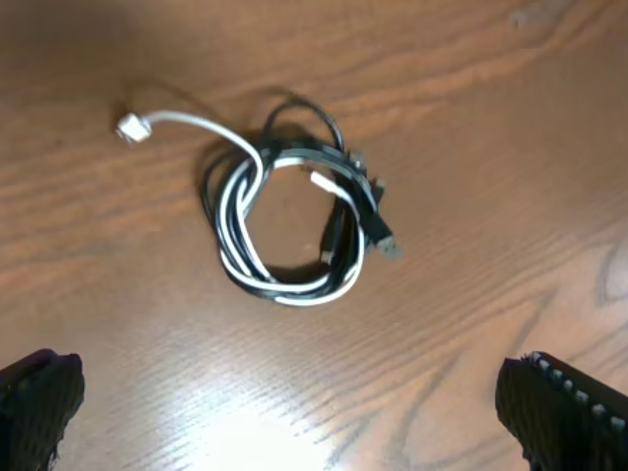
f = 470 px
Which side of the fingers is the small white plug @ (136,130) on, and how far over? left 9.5 cm
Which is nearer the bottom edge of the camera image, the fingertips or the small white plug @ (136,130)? the fingertips
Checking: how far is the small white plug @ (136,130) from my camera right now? about 28.1 cm
